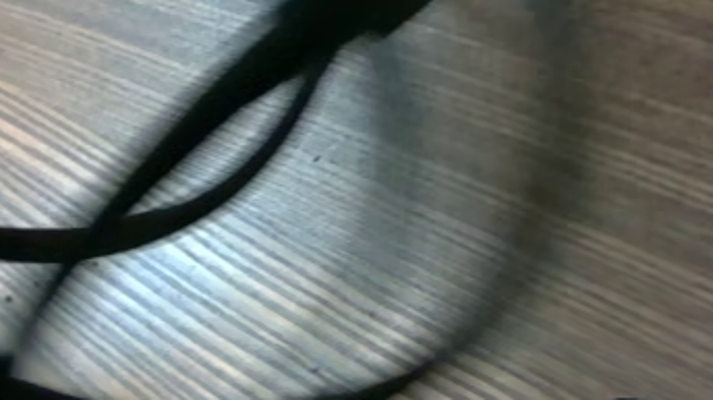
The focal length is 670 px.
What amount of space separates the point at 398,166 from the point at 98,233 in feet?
0.43

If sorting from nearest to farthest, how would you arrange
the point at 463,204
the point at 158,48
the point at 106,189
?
1. the point at 463,204
2. the point at 158,48
3. the point at 106,189

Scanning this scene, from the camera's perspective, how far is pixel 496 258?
0.597 ft

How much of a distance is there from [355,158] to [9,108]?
160mm

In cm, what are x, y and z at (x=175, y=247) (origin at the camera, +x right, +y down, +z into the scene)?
(-6.5, 1.7, 23.6)

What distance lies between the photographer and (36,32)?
0.812 ft

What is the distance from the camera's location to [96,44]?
0.23 m

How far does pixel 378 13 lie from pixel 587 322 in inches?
3.81

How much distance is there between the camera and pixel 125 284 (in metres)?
0.25

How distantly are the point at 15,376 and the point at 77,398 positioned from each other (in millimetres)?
43

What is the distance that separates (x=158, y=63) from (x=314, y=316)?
0.326ft

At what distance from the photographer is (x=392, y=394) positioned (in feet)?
0.68

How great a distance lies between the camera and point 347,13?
0.19m

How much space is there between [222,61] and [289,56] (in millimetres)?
25

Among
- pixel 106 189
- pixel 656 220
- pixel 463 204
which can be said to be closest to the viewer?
pixel 656 220

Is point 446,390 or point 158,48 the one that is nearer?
point 446,390

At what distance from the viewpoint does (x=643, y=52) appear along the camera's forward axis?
15.6 centimetres

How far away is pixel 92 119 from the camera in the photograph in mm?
242

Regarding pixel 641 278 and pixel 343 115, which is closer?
pixel 641 278

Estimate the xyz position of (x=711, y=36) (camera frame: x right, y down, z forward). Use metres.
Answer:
(0.076, -0.035, 0.150)

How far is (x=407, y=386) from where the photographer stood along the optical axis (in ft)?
0.67

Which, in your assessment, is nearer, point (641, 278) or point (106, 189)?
point (641, 278)

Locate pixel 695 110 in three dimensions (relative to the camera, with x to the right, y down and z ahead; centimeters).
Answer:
(7.4, -2.0, 15.4)
